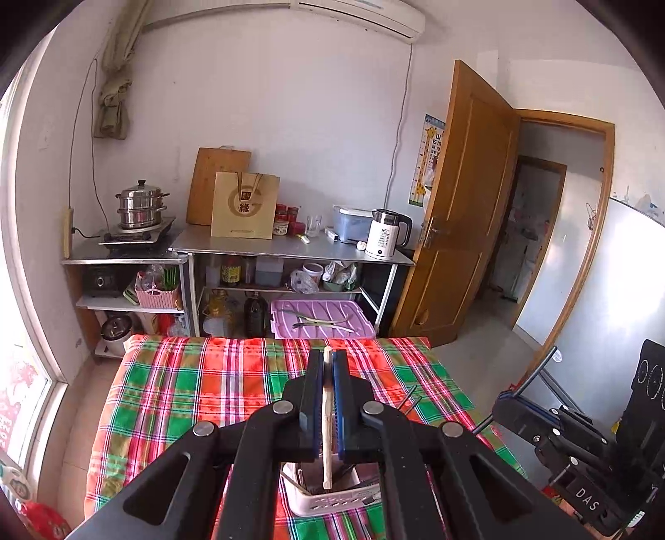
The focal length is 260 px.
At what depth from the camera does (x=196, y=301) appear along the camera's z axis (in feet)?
3.712

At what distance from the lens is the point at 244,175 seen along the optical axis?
104.8cm

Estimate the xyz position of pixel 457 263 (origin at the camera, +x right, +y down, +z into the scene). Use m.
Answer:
(0.834, -0.181, 1.515)

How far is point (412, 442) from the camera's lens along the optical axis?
6.1 centimetres

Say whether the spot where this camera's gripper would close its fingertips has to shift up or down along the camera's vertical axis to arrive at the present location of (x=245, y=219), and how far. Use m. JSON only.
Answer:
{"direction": "up", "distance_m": 0.383}

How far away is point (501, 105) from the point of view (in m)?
1.038

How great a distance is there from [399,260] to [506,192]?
3.514 feet

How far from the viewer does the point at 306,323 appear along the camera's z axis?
4.397 feet

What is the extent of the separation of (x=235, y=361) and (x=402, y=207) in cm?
154.9

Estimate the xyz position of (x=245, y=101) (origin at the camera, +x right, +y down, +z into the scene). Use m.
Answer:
(-0.471, -1.059, 1.085)

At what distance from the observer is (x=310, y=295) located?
5.262 feet

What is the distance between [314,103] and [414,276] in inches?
46.53

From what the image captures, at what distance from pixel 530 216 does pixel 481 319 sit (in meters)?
1.916

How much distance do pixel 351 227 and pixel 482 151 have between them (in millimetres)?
956

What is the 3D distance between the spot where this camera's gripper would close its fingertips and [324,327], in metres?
1.212

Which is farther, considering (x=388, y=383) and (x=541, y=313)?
(x=541, y=313)

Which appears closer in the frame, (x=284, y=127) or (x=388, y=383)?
(x=388, y=383)

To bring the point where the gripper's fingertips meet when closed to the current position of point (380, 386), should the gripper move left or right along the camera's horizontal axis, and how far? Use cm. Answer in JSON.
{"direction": "right", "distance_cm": 11.2}

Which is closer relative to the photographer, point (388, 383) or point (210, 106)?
point (388, 383)

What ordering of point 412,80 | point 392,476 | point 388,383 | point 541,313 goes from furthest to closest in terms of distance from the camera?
point 541,313
point 412,80
point 388,383
point 392,476

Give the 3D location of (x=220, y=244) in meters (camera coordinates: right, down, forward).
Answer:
(-0.499, -0.212, 1.079)

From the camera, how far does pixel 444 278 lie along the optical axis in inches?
60.30

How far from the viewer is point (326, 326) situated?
1.351 metres

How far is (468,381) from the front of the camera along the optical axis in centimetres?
160.6

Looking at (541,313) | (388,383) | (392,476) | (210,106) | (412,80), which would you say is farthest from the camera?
(541,313)

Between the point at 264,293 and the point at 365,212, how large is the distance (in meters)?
0.780

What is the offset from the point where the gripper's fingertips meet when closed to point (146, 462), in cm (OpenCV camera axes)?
(-28.4, 23.1, 11.9)
